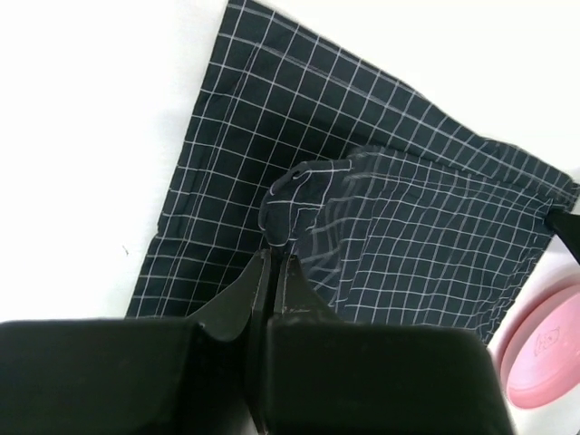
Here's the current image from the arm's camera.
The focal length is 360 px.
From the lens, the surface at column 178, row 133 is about 8.5in away.
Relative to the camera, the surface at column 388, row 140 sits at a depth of 10.4in.
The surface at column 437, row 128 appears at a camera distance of 10.9in.
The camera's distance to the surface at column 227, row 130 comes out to 8.8in.
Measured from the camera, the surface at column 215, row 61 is 8.1in away.
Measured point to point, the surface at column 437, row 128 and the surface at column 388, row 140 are 1.7in apart.
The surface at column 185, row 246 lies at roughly 9.5in from the camera.
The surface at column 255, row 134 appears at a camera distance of 9.0in.
